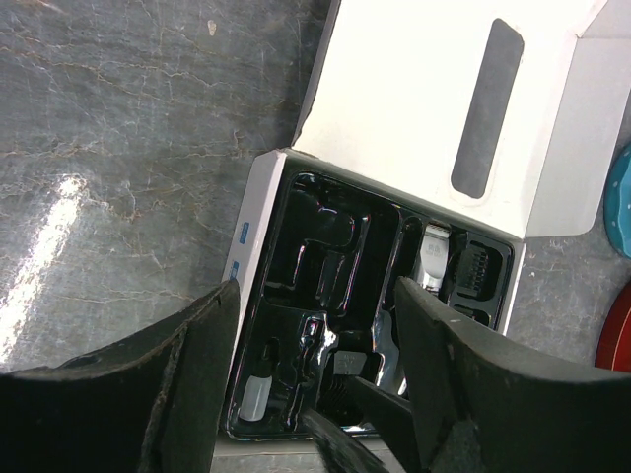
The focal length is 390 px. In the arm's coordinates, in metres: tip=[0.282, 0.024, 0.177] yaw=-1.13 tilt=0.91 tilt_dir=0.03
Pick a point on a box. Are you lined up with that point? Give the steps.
Box: pixel (476, 110)
Where the gripper would land, going straight down: (219, 249)
Error right in the picture ~ 0.203 m
Error up in the picture ~ 0.114 m
Picture right, in the arm's axes = (cos(yaw), sin(yaw)) = (cos(-1.13), sin(-1.13)) = (0.427, -0.904)
Picture up, in the arm's axes = (-sin(yaw), cos(yaw)) = (0.904, 0.427)
Move = error right * picture right + error up * picture up = 0.203 * (0.427, -0.904) + 0.114 * (0.904, 0.427) = (0.190, -0.135) m
Goal = tip + move = (0.282, 0.024) + (0.190, -0.135) = (0.472, -0.111) m
Distance to move = sqrt(0.190**2 + (-0.135)**2) = 0.233 m
Lined up (within 0.02 m)? 0.233 >= 0.02, so no
